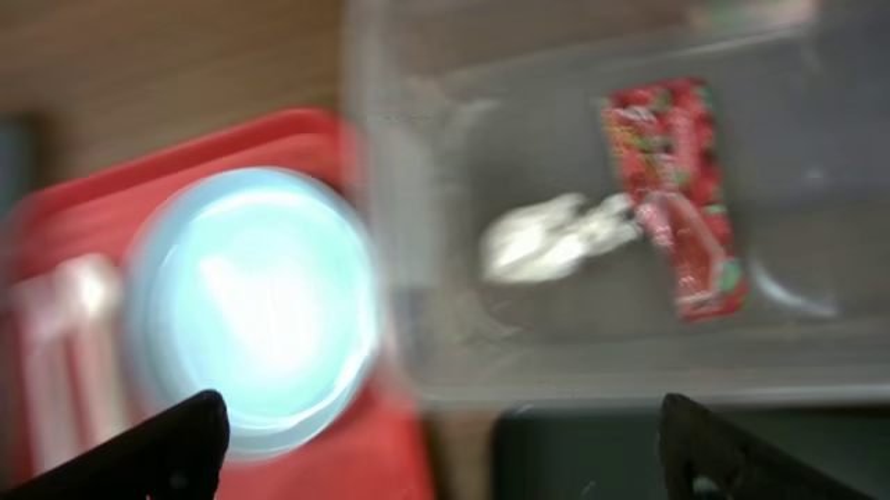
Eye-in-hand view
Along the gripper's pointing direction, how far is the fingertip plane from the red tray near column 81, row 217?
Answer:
I'd say 0.257 meters.
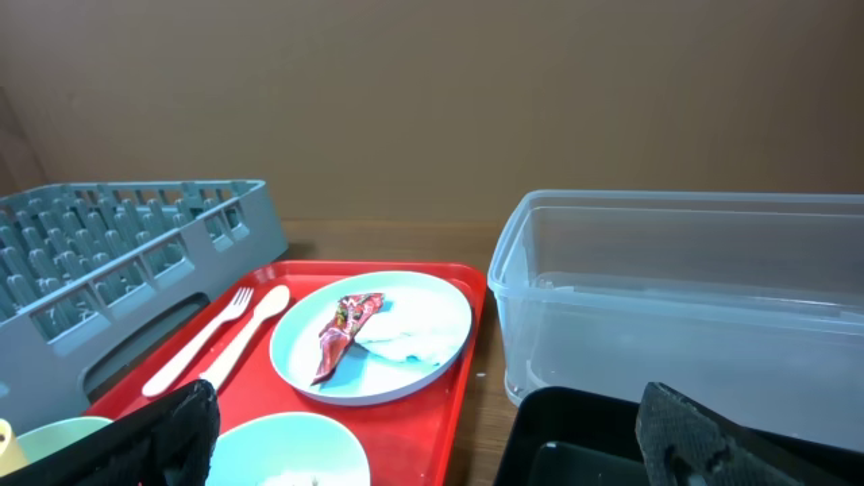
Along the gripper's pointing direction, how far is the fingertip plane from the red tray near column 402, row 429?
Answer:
I'd say 0.156 meters.
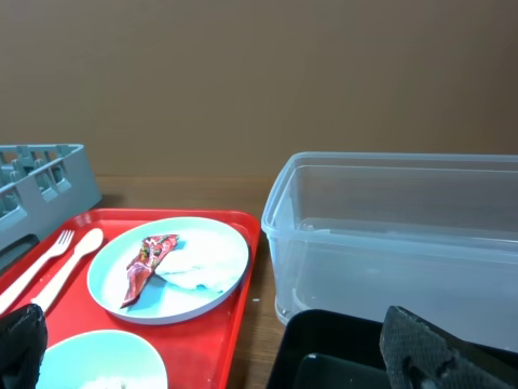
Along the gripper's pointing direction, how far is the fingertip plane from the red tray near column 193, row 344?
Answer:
I'd say 0.156 meters.
